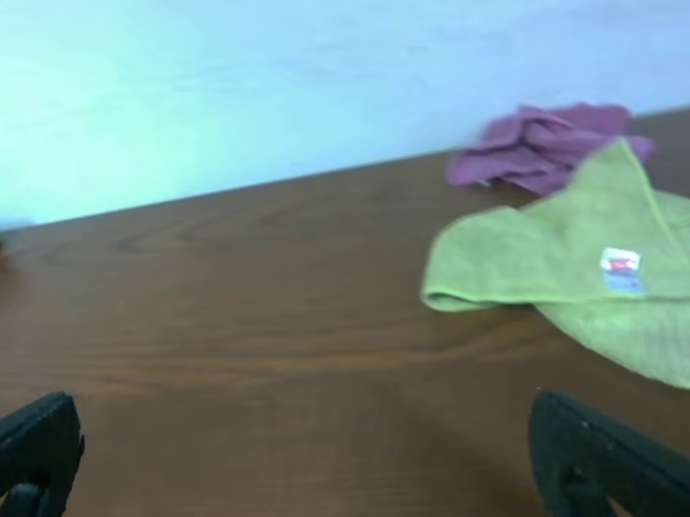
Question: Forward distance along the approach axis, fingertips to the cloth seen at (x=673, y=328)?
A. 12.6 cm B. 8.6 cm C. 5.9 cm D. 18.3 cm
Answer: D

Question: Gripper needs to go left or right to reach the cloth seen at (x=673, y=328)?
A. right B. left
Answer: A

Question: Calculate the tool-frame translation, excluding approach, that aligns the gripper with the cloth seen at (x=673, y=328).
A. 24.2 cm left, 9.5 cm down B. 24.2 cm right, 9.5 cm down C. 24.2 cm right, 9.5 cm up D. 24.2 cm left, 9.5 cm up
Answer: B

